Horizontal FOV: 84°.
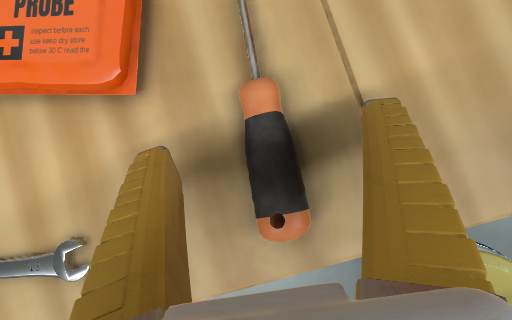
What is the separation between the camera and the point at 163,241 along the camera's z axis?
0.09 meters

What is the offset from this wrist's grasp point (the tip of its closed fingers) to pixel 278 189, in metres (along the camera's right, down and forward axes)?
(0.007, 0.025, -0.007)

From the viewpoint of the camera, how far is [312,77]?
0.637 feet

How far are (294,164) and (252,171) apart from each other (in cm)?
2.5

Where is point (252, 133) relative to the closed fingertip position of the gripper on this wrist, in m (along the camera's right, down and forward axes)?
(-0.008, -0.008, 0.004)

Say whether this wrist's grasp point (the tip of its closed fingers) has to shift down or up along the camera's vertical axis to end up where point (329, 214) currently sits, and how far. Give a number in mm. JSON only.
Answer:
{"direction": "down", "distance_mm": 44}

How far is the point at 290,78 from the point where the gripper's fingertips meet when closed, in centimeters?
5.9

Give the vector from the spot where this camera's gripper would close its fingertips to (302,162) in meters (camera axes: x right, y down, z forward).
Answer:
(0.026, 0.010, 0.023)

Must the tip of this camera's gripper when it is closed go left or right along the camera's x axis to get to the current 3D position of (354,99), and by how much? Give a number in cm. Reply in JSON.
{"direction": "right", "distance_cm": 6.0}

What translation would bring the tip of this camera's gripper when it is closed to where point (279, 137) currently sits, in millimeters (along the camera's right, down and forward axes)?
(8, -5, -2)

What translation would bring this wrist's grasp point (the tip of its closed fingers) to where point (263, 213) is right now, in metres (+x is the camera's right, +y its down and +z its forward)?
(-0.001, 0.039, -0.004)

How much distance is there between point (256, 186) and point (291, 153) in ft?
0.09

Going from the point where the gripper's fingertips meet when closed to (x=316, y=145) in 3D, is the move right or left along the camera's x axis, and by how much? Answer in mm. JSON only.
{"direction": "right", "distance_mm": 35}

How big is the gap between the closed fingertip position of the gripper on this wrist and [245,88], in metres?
0.04

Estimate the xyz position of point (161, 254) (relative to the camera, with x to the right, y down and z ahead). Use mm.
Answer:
(-29, 29, 86)

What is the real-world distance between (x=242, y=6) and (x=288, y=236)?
0.503 ft

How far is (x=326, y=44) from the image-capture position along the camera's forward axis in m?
0.19

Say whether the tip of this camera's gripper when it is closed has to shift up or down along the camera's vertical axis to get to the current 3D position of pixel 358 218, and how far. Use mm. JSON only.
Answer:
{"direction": "down", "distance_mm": 46}

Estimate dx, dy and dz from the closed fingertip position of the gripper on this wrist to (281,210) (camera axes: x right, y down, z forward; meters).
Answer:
(0.009, 0.037, -0.008)

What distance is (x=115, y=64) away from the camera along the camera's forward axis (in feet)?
0.63
